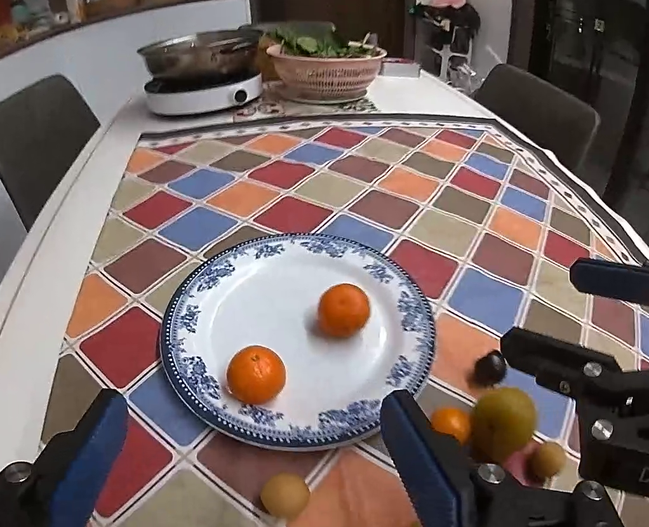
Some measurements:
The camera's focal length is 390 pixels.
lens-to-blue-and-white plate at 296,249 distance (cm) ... 37.3
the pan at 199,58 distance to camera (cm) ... 62.9
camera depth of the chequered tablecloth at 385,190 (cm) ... 48.8
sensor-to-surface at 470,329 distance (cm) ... 32.0
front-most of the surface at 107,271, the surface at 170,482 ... surface at 170,482
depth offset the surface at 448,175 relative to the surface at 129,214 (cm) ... 9.5
